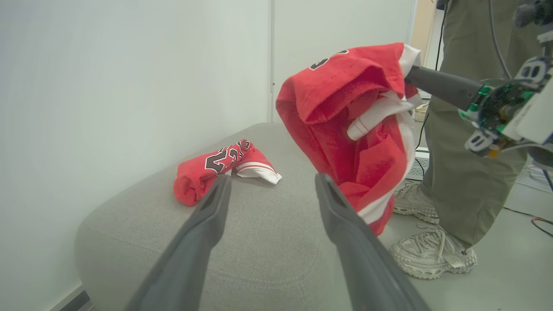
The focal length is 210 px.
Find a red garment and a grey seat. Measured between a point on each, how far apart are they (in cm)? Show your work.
Red garment: at (239, 157), depth ≈ 51.5 cm
Grey seat: at (273, 264), depth ≈ 33.7 cm
Difference across the image ≈ 20.2 cm
Depth difference = 51.5 - 33.7 = 17.8 cm
Distance = √(difference across the image² + depth difference²) = √(20.2² + 17.8²) = 26.9 cm
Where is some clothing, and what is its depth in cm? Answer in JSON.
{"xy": [467, 182], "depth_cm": 53.1}
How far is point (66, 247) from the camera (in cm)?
53.3
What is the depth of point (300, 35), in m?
1.358
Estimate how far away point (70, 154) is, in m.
0.510
